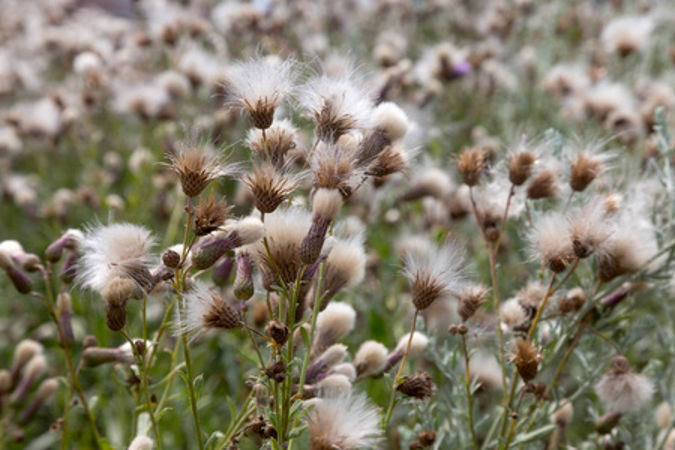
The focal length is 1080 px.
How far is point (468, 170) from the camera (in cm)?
44.2
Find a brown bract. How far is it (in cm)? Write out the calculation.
Position in the image: (194, 170)
Opposite edges: (168, 155), (212, 180)
Apparent size = sqrt((212 - 168)^2 + (180 - 155)^2) = 51 px
Physical size: about 1.7 cm
Distance = focal length * physical size / apparent size = 1080 * 1.7 / 51 = 36.0 cm
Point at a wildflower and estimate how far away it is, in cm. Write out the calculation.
Position in the image: (281, 246)
Opposite edges: (267, 290), (293, 207)
Apparent size = sqrt((293 - 267)^2 + (290 - 207)^2) = 87 px
Physical size: about 2.8 cm
Distance = focal length * physical size / apparent size = 1080 * 2.8 / 87 = 34.8 cm
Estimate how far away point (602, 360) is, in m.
0.471
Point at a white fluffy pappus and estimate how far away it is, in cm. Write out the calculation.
Position in the image: (114, 254)
Opposite edges: (78, 273), (152, 236)
Apparent size = sqrt((152 - 78)^2 + (273 - 236)^2) = 83 px
Physical size: about 2.8 cm
Distance = focal length * physical size / apparent size = 1080 * 2.8 / 83 = 36.4 cm
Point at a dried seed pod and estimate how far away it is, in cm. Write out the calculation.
Position in the image: (243, 276)
Opposite edges: (243, 251), (243, 299)
Apparent size = 299 - 251 = 48 px
Physical size: about 1.6 cm
Distance = focal length * physical size / apparent size = 1080 * 1.6 / 48 = 36.0 cm
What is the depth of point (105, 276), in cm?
36.4
